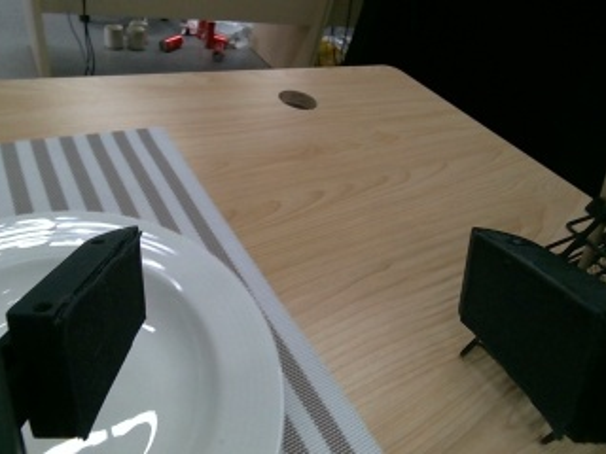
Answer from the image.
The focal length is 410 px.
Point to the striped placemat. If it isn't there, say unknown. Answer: x=101, y=165
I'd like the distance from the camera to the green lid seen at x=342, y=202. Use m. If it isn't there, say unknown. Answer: unknown
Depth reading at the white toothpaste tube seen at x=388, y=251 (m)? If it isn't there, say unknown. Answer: unknown
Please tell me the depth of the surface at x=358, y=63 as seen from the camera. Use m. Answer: around 1.569 metres
